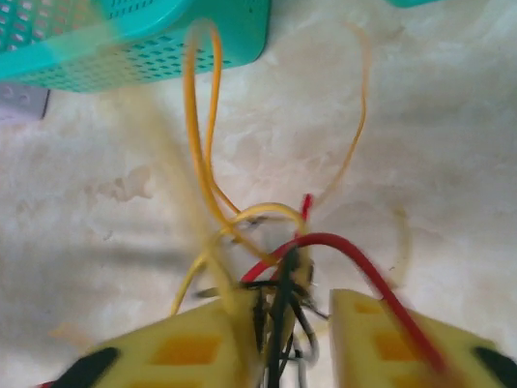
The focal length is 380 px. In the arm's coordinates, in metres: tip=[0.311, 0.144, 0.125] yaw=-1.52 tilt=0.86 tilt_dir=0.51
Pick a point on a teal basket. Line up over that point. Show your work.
Teal basket: at (92, 7)
Where the gripper would land: (400, 292)
Gap right in the picture ≈ -0.263 m
Gap up in the picture ≈ 0.254 m
Picture right, in the arm's axes = (cos(yaw), sin(yaw)) = (cos(-1.52), sin(-1.52)) = (0.051, -0.999)
Picture up, in the arm's axes = (-sin(yaw), cos(yaw)) = (0.999, 0.051)
Move = gap right × picture right + gap up × picture up = -0.263 × (0.051, -0.999) + 0.254 × (0.999, 0.051) = (0.240, 0.276) m
Target = tip + move = (0.311, 0.144) + (0.240, 0.276) = (0.551, 0.420) m
Length of the move = √(0.240² + 0.276²) = 0.366 m
Lined up before the move (within 0.02 m)? 0.366 ≥ 0.02, so no
